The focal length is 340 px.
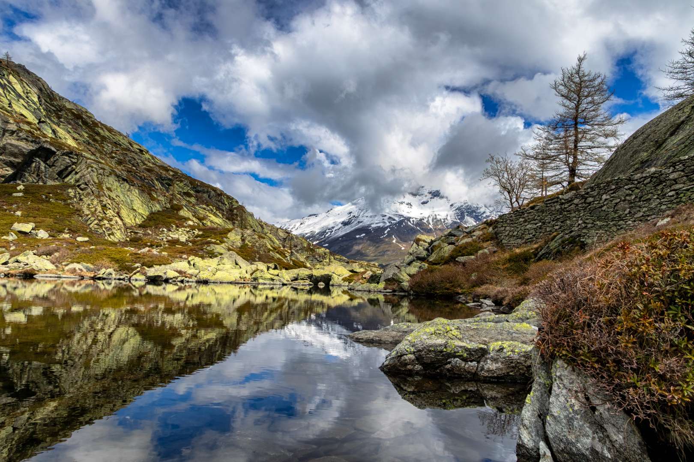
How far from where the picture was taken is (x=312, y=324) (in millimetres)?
24109

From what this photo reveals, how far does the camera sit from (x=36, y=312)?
67.9 ft

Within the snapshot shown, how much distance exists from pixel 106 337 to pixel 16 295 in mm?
21964

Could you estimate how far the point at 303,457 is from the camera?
6332 millimetres

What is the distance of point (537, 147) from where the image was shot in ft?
150

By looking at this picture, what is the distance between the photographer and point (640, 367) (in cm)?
525

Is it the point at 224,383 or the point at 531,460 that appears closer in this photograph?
the point at 531,460

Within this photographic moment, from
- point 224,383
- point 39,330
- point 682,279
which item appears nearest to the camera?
point 682,279

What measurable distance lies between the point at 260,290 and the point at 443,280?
3103cm

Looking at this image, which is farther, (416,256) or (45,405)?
(416,256)

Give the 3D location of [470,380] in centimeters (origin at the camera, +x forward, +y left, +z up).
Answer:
(1145, -420, -509)

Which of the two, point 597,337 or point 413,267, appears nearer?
point 597,337

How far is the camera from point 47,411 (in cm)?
765

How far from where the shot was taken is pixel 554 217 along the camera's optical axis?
3881cm

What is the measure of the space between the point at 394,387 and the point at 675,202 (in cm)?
2894

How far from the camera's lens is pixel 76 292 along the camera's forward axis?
34.0 metres

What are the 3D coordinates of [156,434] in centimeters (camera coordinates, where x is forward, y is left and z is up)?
(710, 401, -430)

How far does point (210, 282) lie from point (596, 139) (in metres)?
70.5

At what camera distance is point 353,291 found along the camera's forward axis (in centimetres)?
6769

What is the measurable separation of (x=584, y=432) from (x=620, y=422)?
54cm

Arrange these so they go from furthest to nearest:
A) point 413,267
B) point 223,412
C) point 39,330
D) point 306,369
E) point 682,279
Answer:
1. point 413,267
2. point 39,330
3. point 306,369
4. point 223,412
5. point 682,279

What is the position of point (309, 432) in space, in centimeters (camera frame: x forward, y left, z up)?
(747, 84, -447)

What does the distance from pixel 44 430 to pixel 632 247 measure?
1255 cm
